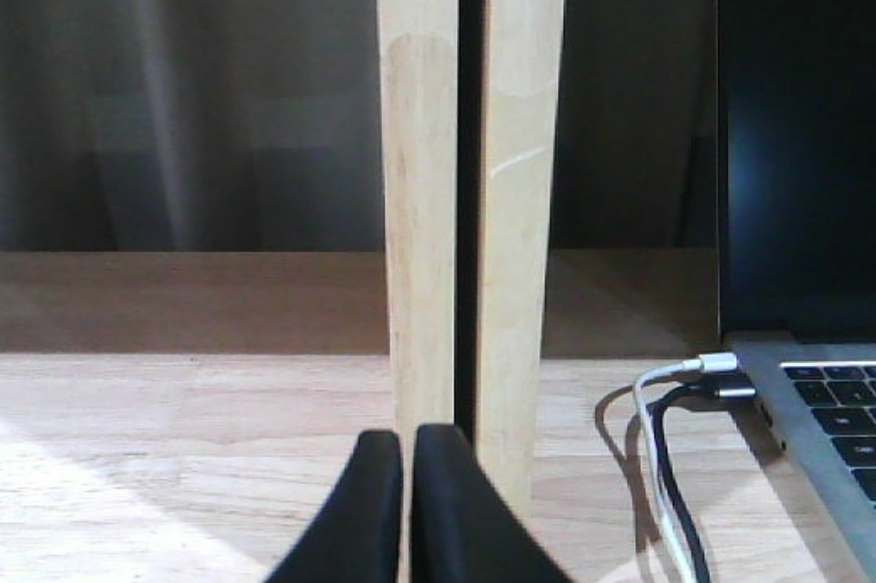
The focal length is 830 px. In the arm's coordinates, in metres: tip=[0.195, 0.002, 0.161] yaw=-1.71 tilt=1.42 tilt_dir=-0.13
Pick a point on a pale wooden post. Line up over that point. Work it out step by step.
Pale wooden post: at (517, 163)
Going straight down, the gripper lands: below the image
Offset right in the image: about 0.028 m
Offset up in the image: about 0.103 m
Image right, in the arm's axes = (cos(yaw), sin(yaw)) = (cos(-1.71), sin(-1.71)) = (-0.139, -0.990)
Image up, in the arm's axes = (-sin(yaw), cos(yaw)) = (0.990, -0.139)
Move = offset right * image right + offset up * image up = 0.028 * (-0.139, -0.990) + 0.103 * (0.990, -0.139) = (0.098, -0.042) m
Target = tip + move = (0.195, 0.002) + (0.098, -0.042) = (0.293, -0.040) m
Length of the move = sqrt(0.098^2 + (-0.042)^2) = 0.107 m
Lined up already (within 0.02 m)? 0.107 >= 0.02, so no
